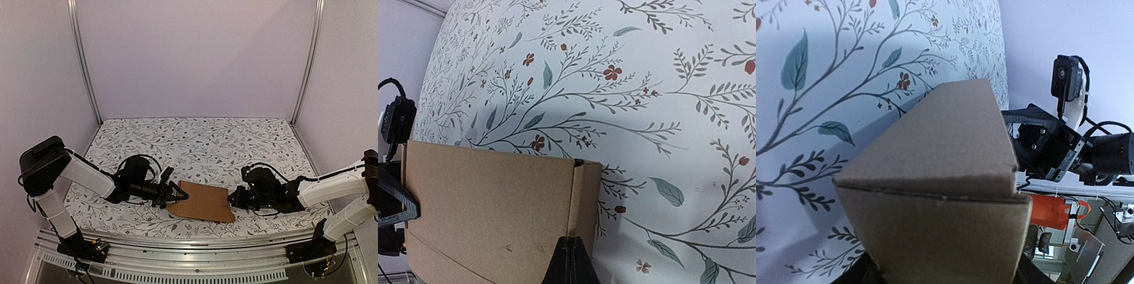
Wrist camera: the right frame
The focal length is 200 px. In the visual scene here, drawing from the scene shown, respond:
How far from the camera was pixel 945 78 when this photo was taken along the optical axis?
217 millimetres

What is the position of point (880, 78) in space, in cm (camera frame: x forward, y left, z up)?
(13.1, 4.3, 4.2)

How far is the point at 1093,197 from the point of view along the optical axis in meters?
0.645

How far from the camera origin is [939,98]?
0.136 metres

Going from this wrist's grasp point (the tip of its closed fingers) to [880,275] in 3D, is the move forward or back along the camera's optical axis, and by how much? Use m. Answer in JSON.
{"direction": "back", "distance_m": 0.022}

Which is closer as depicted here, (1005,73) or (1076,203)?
(1005,73)

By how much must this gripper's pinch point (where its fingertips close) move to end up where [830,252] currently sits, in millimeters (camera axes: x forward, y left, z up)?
(3, 68, -15)

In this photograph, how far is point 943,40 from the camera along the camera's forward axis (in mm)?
208

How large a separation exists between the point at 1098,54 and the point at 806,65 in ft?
2.364

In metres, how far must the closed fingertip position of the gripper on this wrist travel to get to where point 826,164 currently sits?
0.075

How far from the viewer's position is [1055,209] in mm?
769

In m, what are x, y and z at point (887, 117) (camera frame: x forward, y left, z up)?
(0.141, 0.040, 0.015)

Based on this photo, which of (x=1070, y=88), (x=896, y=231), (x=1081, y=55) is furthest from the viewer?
(x=1081, y=55)

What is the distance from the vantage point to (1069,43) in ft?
1.643

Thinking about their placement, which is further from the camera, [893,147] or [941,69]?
[941,69]

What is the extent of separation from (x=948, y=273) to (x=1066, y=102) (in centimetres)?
24.0

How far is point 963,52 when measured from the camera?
265 millimetres

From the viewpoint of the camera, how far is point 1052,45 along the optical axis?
0.529 m

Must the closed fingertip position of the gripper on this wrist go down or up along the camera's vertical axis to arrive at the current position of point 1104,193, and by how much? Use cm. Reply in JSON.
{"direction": "down", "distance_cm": 17.0}

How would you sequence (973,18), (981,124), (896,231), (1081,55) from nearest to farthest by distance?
(896,231)
(981,124)
(973,18)
(1081,55)

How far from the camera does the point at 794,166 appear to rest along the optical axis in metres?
0.079

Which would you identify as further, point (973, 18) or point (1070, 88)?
point (973, 18)

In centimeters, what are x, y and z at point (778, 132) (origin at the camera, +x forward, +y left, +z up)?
(7.2, 7.6, 0.3)

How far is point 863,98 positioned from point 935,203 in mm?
94

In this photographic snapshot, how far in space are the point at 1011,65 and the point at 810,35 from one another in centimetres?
63.5

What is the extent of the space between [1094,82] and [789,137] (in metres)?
0.732
